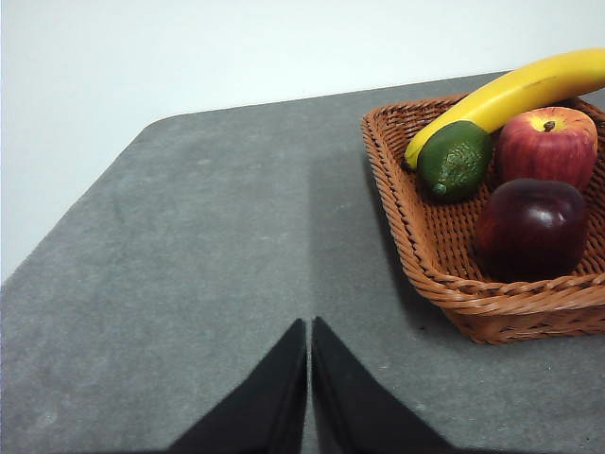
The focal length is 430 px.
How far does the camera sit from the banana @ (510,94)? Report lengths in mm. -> 381 mm
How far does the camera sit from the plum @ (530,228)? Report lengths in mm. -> 243 mm
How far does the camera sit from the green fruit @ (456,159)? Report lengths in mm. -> 335 mm
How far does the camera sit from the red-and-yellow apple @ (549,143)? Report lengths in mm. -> 300 mm
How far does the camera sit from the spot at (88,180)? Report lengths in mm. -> 778 mm
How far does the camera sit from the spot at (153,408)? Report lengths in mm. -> 248 mm
